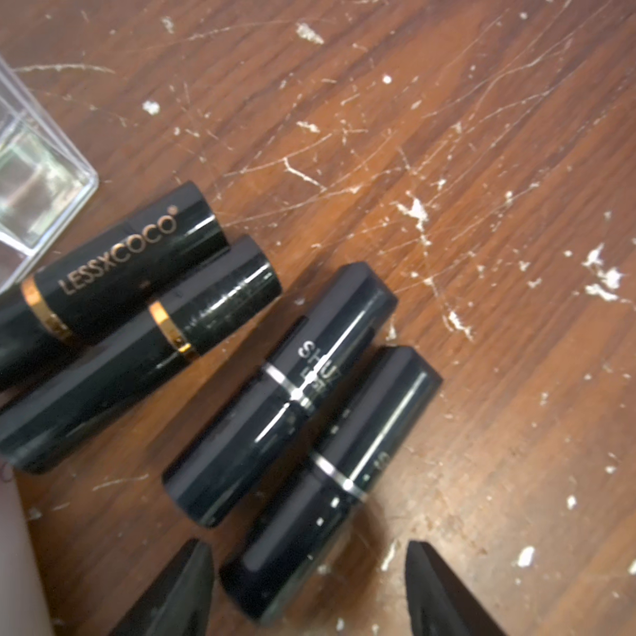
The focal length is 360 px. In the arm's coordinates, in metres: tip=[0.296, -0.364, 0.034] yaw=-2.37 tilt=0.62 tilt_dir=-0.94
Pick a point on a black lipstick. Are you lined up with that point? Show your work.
Black lipstick: at (217, 469)
Spot straight below the gripper: (304, 548)
Gap right in the picture ≈ -0.023 m
Gap up in the picture ≈ 0.019 m
Picture right, in the arm's axes = (cos(yaw), sin(yaw)) = (cos(-2.37), sin(-2.37)) = (-0.717, -0.697)
Picture up, in the arm's axes = (-sin(yaw), cos(yaw)) = (0.697, -0.717)
Move = gap right * picture right + gap up * picture up = -0.023 * (-0.717, -0.697) + 0.019 * (0.697, -0.717) = (0.030, 0.002) m
Target = tip + move = (0.296, -0.364) + (0.030, 0.002) = (0.326, -0.362) m
Distance to move = sqrt(0.030^2 + 0.002^2) = 0.030 m
Lined up (within 0.02 m)? 0.030 >= 0.02, so no
